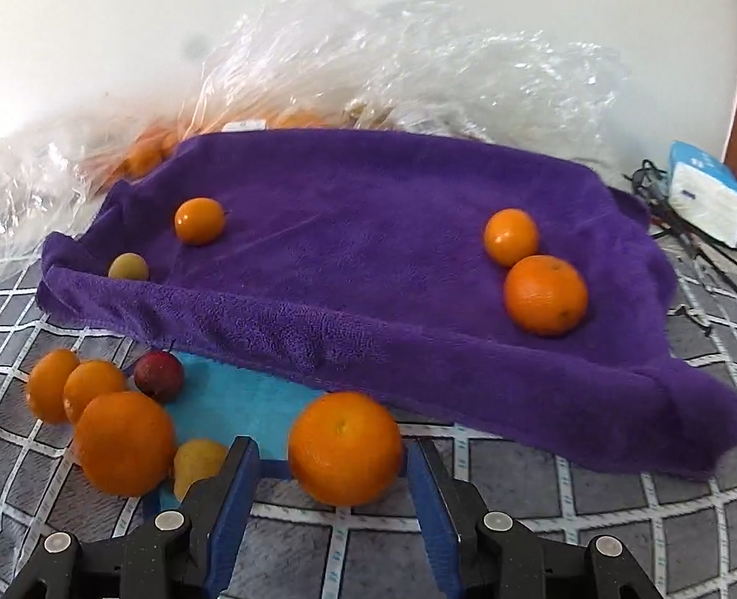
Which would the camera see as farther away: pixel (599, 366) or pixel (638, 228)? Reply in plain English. Seen from the camera, of pixel (599, 366) and pixel (638, 228) the further one is pixel (638, 228).
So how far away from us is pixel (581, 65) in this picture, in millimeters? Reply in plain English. The depth of pixel (581, 65) is 256 millimetres.
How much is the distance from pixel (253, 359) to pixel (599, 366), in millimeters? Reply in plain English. A straight line from pixel (253, 359) to pixel (599, 366) would be 139 millimetres long.
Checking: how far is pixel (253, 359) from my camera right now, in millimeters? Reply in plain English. By my estimate, pixel (253, 359) is 160 millimetres from the camera.
